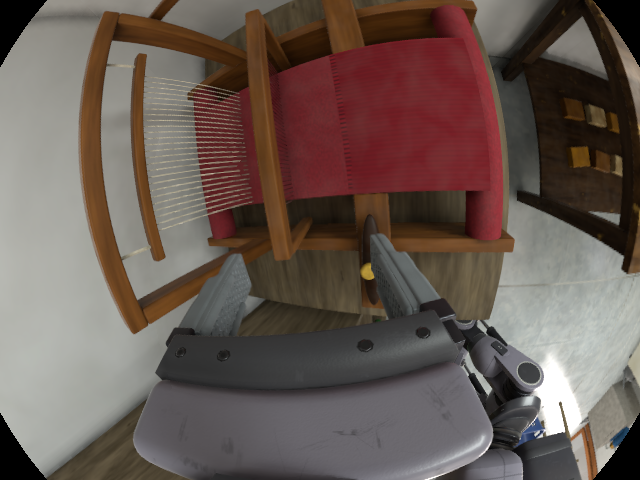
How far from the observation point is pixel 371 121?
0.259 metres

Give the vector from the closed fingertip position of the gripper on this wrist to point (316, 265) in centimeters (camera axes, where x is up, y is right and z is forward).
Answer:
(-4.3, 0.1, 34.8)

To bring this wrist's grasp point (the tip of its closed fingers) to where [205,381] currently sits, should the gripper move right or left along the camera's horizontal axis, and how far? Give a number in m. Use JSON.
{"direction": "left", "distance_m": 0.024}

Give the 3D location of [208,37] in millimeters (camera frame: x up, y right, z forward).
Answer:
(326, -180, 211)

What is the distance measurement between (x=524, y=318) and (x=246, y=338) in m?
1.607

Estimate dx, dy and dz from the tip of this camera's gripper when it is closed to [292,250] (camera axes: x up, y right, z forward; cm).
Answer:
(0.2, -2.5, 11.7)

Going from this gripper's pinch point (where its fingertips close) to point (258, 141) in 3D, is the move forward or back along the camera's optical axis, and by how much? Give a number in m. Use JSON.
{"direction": "forward", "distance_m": 0.064}

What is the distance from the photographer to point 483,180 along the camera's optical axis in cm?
22.1

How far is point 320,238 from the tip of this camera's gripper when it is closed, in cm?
20.7

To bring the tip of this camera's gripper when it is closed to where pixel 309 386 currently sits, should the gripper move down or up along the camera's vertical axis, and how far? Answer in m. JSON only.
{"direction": "down", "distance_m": 0.022}

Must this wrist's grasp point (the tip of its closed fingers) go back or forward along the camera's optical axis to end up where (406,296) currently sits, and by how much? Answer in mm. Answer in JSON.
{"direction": "back", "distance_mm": 67}

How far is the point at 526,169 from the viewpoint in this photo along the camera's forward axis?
700mm

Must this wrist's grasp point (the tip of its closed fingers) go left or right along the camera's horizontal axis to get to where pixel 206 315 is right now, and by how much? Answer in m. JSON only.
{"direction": "left", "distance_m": 0.045}

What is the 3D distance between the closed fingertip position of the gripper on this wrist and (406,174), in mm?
194

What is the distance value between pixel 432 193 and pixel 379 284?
0.966 ft

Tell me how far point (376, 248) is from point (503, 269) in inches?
48.96

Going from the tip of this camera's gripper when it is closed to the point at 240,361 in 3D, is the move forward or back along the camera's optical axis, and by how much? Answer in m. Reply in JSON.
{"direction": "back", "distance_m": 0.098}

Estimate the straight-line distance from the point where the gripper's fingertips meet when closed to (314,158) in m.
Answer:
0.208

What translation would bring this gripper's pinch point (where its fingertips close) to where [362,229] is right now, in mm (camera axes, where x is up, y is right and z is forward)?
(31, 71, 162)

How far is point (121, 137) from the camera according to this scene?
0.993 ft
